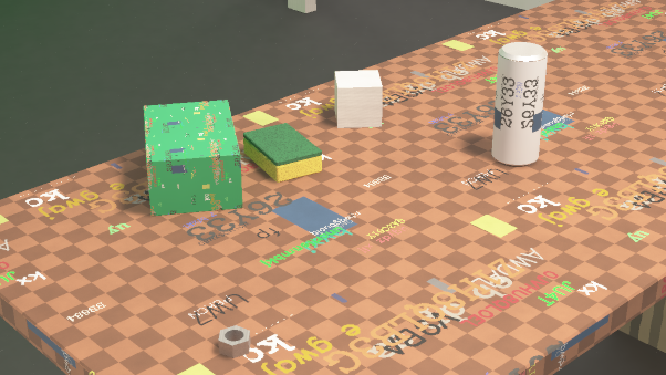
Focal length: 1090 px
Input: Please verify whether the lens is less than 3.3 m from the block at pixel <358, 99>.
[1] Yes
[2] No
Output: [1] Yes
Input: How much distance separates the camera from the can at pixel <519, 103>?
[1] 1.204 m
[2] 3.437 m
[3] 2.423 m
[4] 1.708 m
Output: [1] 1.204 m
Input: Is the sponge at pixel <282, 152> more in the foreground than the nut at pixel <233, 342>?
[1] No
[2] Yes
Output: [1] No
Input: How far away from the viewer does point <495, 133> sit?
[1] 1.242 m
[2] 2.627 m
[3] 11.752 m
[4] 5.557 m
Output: [1] 1.242 m
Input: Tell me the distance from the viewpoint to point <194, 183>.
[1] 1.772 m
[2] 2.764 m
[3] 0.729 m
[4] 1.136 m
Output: [4] 1.136 m
